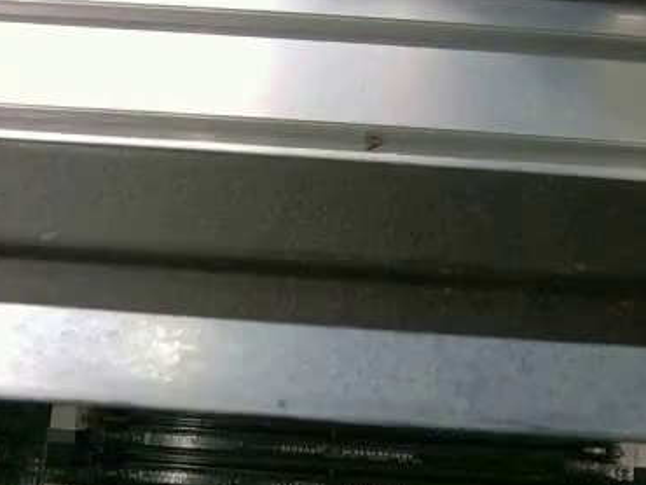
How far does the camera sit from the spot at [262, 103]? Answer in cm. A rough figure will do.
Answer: approx. 24 cm
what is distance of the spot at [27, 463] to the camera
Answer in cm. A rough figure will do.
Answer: approx. 19 cm
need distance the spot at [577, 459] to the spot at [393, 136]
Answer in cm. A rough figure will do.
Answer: approx. 12 cm
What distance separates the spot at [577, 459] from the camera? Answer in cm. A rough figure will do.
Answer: approx. 18 cm
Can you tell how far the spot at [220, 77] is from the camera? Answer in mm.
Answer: approx. 246 mm
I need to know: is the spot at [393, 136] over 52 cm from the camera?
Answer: no
